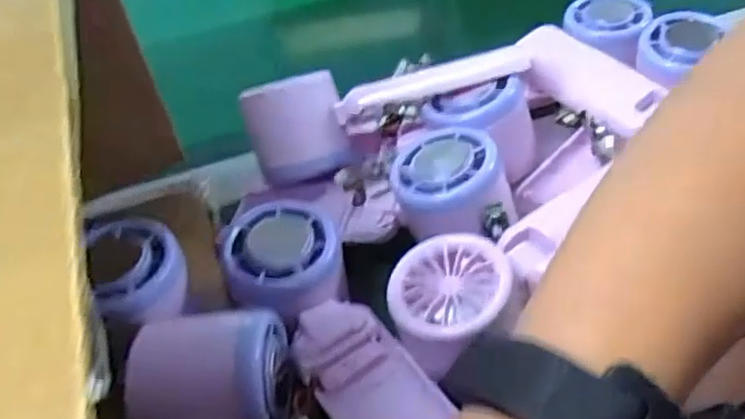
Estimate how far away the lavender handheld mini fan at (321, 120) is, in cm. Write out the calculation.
Edges: (250, 142), (528, 59)
Real span: about 17.2 cm
Span in pixels = sqrt((528 - 250)^2 + (142 - 59)^2) = 290 px
Focal length: about 700 px
Distance = focal length * real span / span in pixels = 700 * 17.2 / 290 = 41.5 cm
